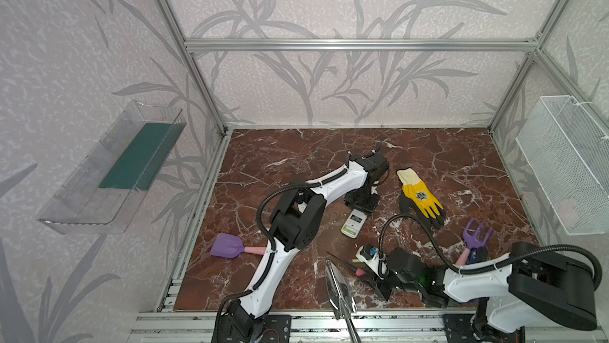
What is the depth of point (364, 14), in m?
0.917
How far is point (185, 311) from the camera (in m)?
0.795
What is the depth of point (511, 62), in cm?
105.1
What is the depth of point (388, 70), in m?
1.082
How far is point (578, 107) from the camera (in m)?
0.789
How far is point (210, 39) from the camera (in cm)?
96.6
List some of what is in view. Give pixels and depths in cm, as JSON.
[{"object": "purple toy shovel pink handle", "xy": [224, 245], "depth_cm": 89.5}]
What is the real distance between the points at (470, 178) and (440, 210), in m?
0.218
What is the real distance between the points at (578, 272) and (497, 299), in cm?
21.8
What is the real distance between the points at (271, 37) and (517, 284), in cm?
95.1
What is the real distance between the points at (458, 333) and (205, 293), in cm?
71.3
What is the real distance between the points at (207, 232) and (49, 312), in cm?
41.2
